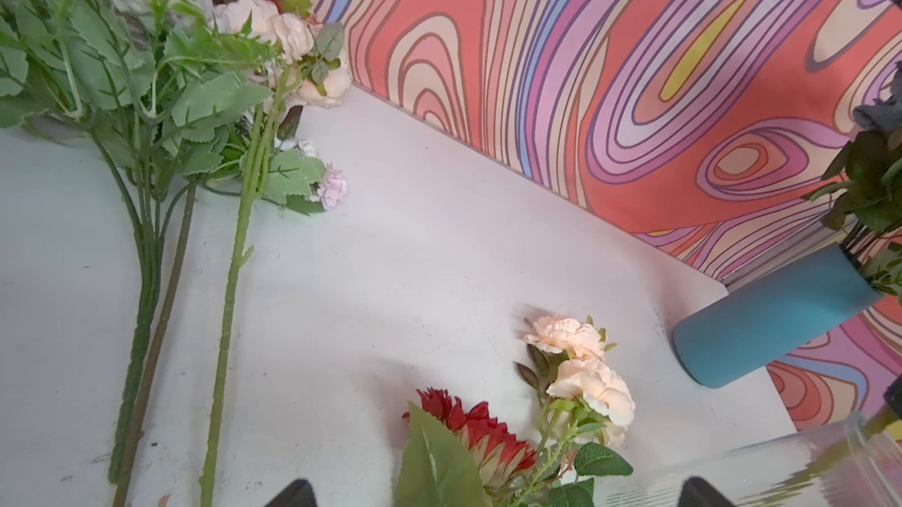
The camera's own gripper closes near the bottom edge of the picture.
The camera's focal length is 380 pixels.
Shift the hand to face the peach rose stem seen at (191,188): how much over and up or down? The offset is 7.9 inches left and 1.2 inches up.
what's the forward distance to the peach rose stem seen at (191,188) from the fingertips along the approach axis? It's 7.6 inches.
